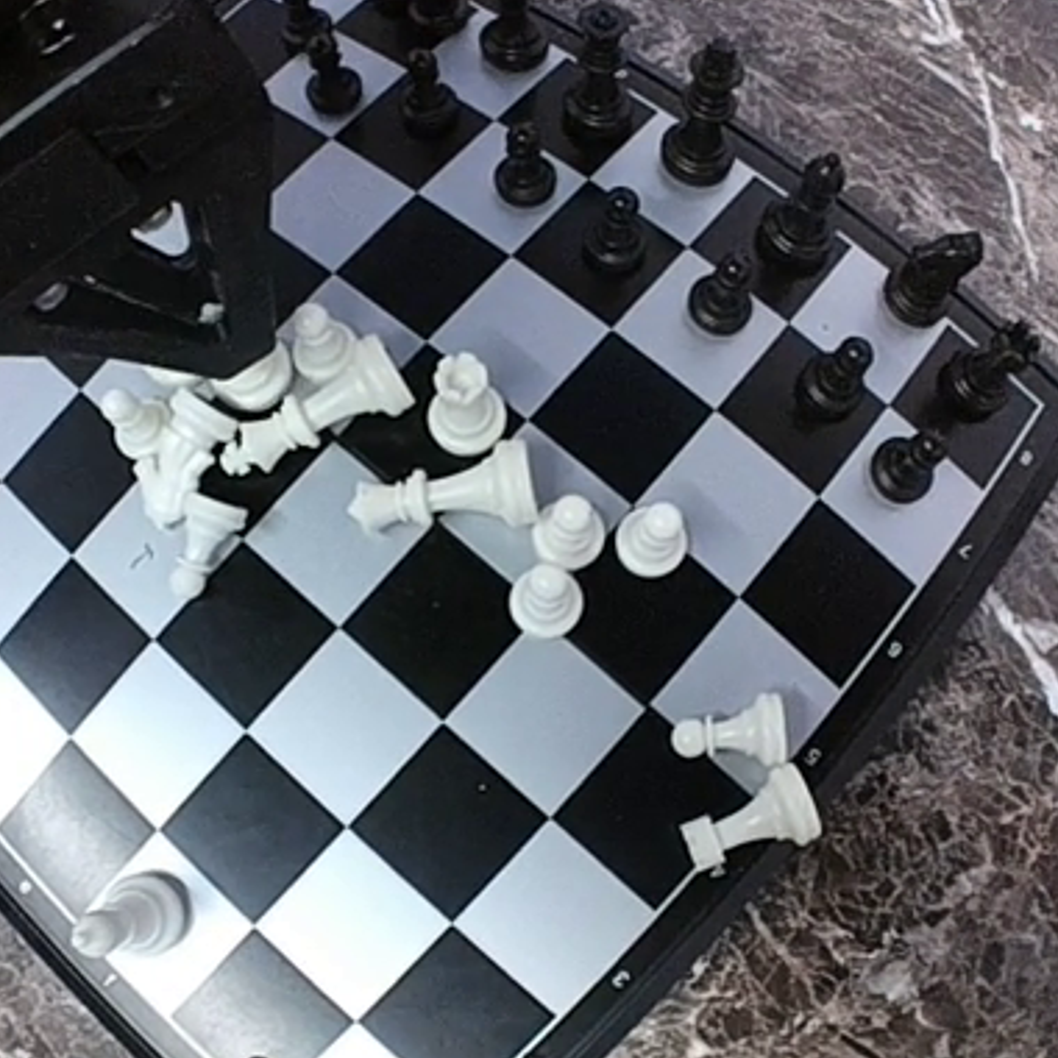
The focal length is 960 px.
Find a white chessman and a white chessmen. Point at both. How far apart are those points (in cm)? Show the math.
White chessman: at (494, 488), depth ~ 20.0 cm
White chessmen: at (463, 416), depth ~ 20.7 cm
Difference in the image plane ~ 1.8 cm
Depth difference = 20.7 - 20.0 = 0.7 cm
Straight-line distance = sqrt(difference in the image plane**2 + depth difference**2) = sqrt(1.8**2 + 0.7**2) = 1.9 cm
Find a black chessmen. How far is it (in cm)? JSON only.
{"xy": [700, 151], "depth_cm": 21.1}
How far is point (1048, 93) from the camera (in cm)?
22.8
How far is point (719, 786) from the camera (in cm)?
19.9
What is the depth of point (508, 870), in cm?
20.2
